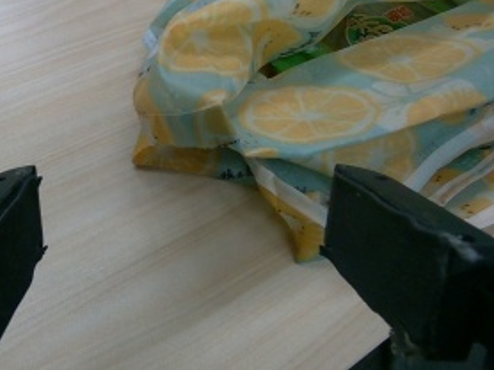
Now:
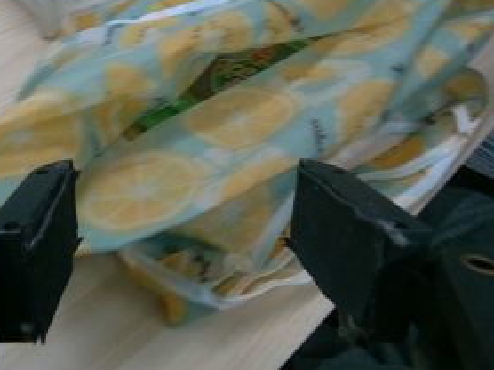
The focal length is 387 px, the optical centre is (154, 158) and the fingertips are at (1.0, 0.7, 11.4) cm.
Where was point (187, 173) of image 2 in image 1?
[357, 101]
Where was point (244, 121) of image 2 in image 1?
[410, 62]
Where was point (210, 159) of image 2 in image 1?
[381, 90]
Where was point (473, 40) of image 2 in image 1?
out of view
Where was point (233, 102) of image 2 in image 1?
[391, 46]
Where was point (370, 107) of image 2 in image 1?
out of view
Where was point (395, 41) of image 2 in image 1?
out of view
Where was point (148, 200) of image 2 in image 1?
[316, 122]
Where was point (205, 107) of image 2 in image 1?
[358, 50]
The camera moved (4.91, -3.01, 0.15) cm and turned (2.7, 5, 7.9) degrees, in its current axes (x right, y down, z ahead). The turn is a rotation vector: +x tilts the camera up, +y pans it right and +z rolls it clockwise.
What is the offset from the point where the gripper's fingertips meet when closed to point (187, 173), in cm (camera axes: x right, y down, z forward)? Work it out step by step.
In image 1: (357, 101)
Lens distortion: small
With the camera's turn undone = (357, 101) rotated by (-2.7, -5, -7.9) degrees = (307, 98)
Disparity in x = 307 - 187 = 120 px
Pixels from centre = 307 - 154 = 153 px
Depth = (focal length * move right - pixels from centre * move ahead) / disparity = (387 * 4.91 - 153 * 0.15) / 120 = (1900.17 - 22.95) / 120 = 1877.22 / 120 = 15.6 cm
Right of the camera = (x - centre x) * depth / focal length = (187 - 154) * 15.6 / 387 = 1.3 cm
Down from the camera = (y - centre y) * depth / focal length = (173 - 158) * 15.6 / 387 = 0.6 cm
Offset = (right, down, depth) - fingertips = (1.3, 0.6, 15.6) - (1.0, 0.7, 11.4) = (0.3, -0.1, 4.2) cm
Is that point where the fingertips would close? no
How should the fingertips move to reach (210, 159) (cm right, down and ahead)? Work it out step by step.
In image 1: (381, 90)
Lens distortion: small
With the camera's turn undone = (381, 90) rotated by (-2.7, -5, -7.9) degrees = (327, 85)
Disparity in x = 327 - 210 = 117 px
Pixels from centre = 327 - 154 = 173 px
Depth = (focal length * move right - pixels from centre * move ahead) / disparity = (387 * 4.91 - 173 * 0.15) / 117 = (1900.17 - 25.95) / 117 = 1874.22 / 117 = 16.0 cm
Right of the camera = (x - centre x) * depth / focal length = (210 - 154) * 16.0 / 387 = 2.3 cm
Down from the camera = (y - centre y) * depth / focal length = (159 - 158) * 16.0 / 387 = 0.0 cm
Offset = (right, down, depth) - fingertips = (2.3, 0.0, 16.0) - (1.0, 0.7, 11.4) = (1.3, -0.7, 4.6) cm
Is that point where the fingertips would close? no
